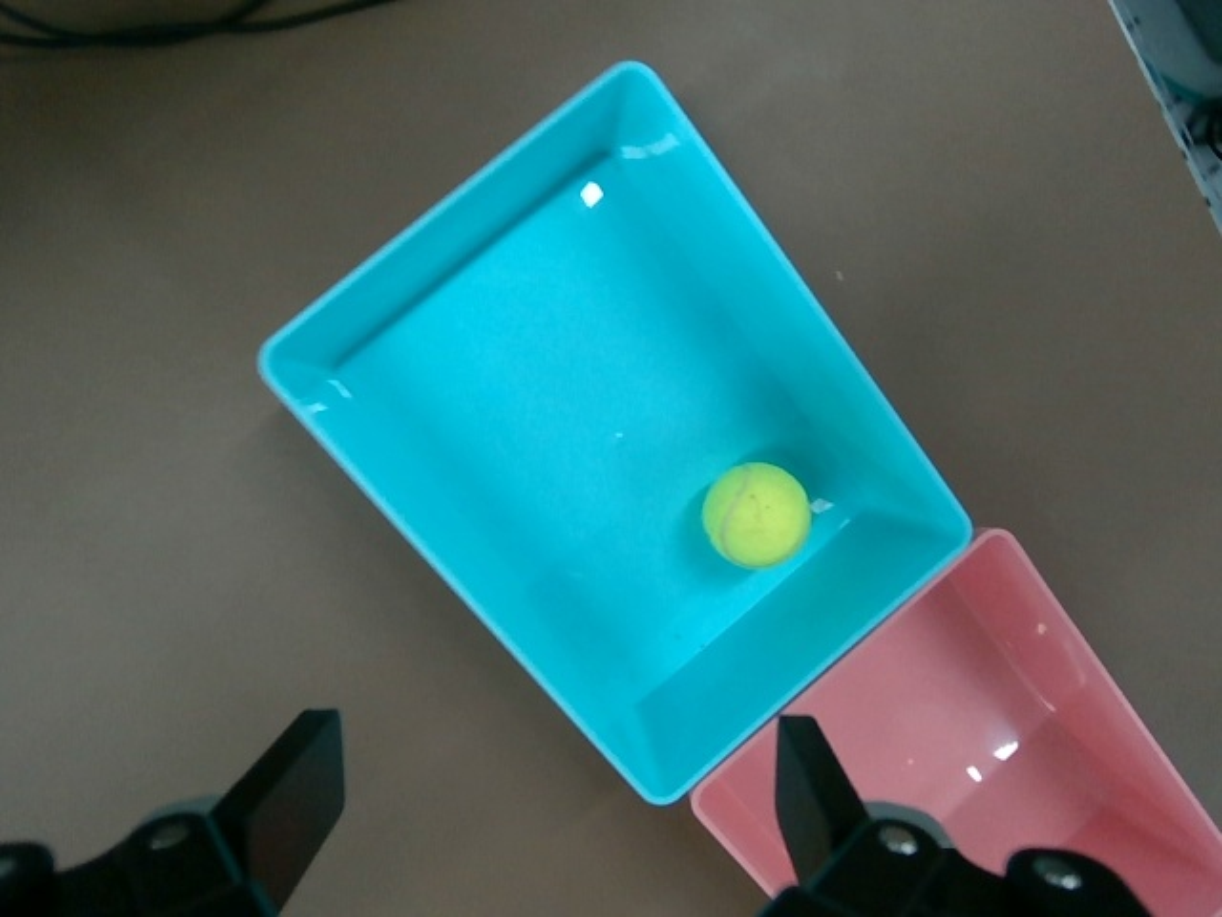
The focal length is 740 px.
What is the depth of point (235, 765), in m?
0.46
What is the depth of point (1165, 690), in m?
0.57
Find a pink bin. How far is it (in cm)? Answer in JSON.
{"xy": [974, 715], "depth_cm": 54.7}
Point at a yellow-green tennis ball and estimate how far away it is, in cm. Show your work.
Position in the image: (757, 511)
Edge pixels: (720, 479), (794, 553)
Size in the image = √((794 - 720)² + (553 - 479)²) = 105 px
Physical size ≈ 6.3 cm
Depth = focal length · physical size / size in the image = 740 · 6.3 / 105 = 44.4 cm
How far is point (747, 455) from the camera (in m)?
0.50
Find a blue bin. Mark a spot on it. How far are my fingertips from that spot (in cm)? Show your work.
Where the fingertips would meet: at (566, 730), depth ≈ 16.4 cm
Blue bin: at (537, 377), depth ≈ 46.8 cm
Ahead = object depth - fingertip depth = 46.8 - 16.4 = 30.4 cm
Right of the fingertips ≈ -3.9 cm
Down from the fingertips ≈ -11.3 cm
Straight-line distance = √(ahead² + right² + down²) = √(30.4² + (-3.9)² + (-11.3)²) = 32.7 cm
